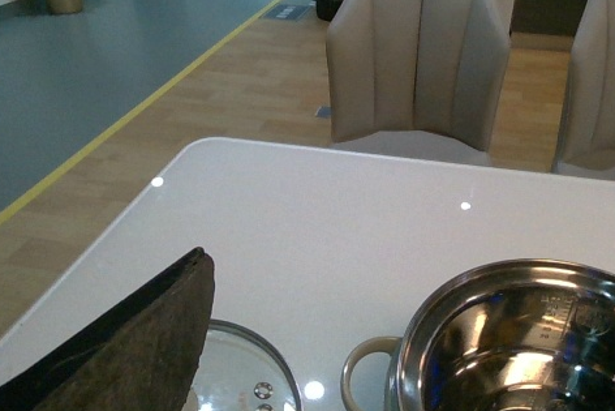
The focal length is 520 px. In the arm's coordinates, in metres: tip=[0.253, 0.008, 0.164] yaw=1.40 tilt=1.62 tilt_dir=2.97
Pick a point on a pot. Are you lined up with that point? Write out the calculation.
Pot: at (519, 365)
Where the gripper would land if it went straight down: below the picture
Gap right in the picture ≈ 0.112 m
Gap up in the picture ≈ 0.214 m
Picture right, in the arm's axes = (cos(yaw), sin(yaw)) = (cos(1.40), sin(1.40)) = (0.170, 0.985)
Picture up, in the arm's axes = (-sin(yaw), cos(yaw)) = (-0.985, 0.170)
Move = gap right × picture right + gap up × picture up = 0.112 × (0.170, 0.985) + 0.214 × (-0.985, 0.170) = (-0.192, 0.147) m
Goal = tip + move = (0.253, 0.008) + (-0.192, 0.147) = (0.061, 0.155) m
Distance to move = √((-0.192)² + 0.147²) = 0.242 m
Lined up (within 0.02 m)? 0.242 ≥ 0.02, so no
